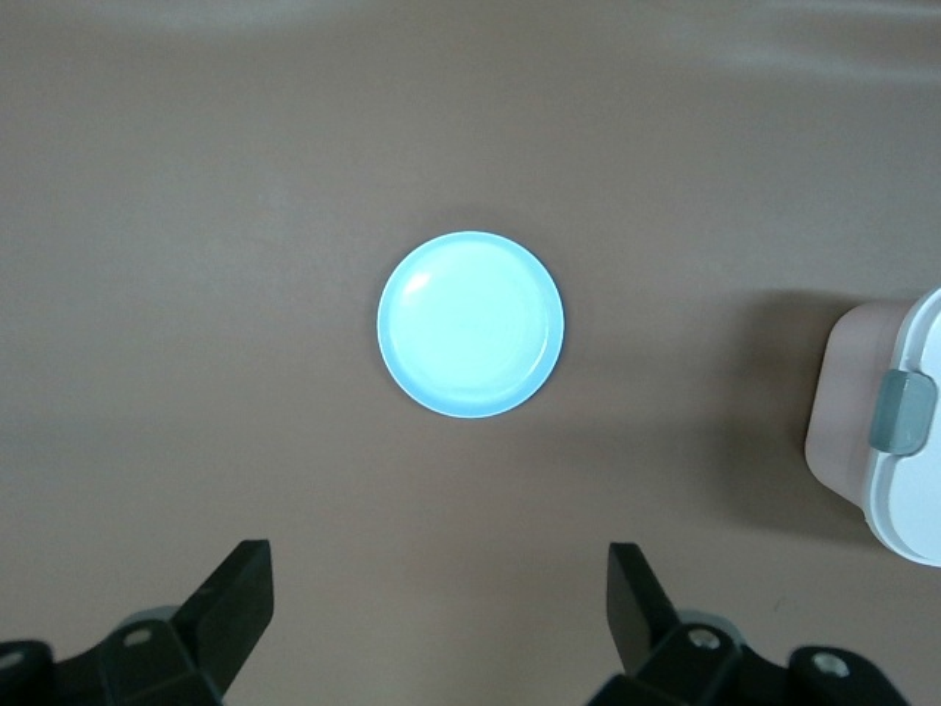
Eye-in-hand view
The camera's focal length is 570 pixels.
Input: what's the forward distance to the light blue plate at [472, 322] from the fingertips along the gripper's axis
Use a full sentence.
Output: The forward distance from the fingertips along the gripper's pointing direction to the light blue plate at [472, 322] is 16.7 inches.
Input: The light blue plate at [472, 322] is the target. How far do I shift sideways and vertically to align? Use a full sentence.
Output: The horizontal and vertical correction to target the light blue plate at [472, 322] is 0.3 inches right and 2.5 inches up.
